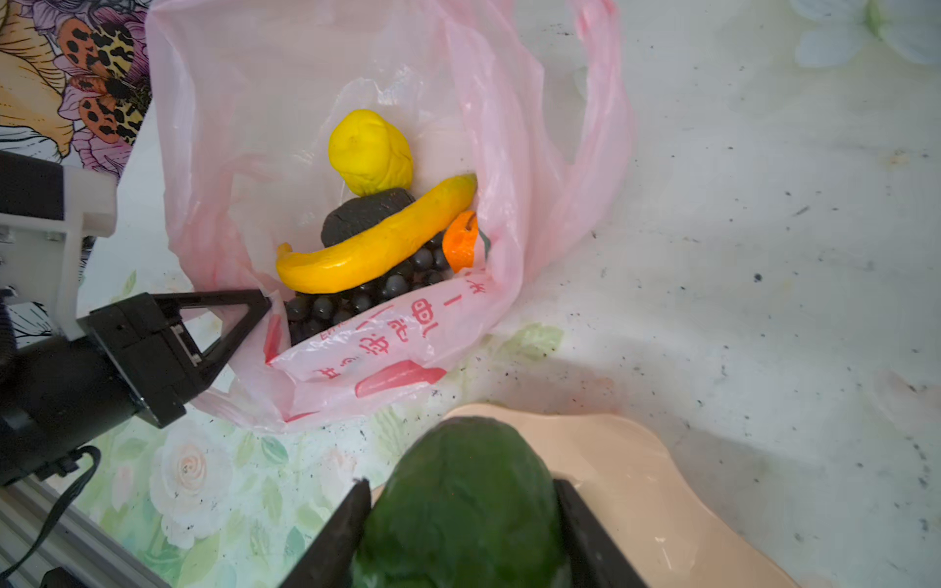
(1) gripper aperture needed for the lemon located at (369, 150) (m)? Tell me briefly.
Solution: Side to side, the width of the lemon located at (369, 150) is about 0.068 m.
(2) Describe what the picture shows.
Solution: On a floral-patterned surface, a black gripper on the left pinches the edge of an open pink plastic bag of colorful fruit-like items, while a dark green object is held at the bottom of the view.
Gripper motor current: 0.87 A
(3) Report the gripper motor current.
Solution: 0.87 A
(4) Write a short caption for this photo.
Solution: Robot grippers at work around an open bag of produce-like items.
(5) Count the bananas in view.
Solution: One banana
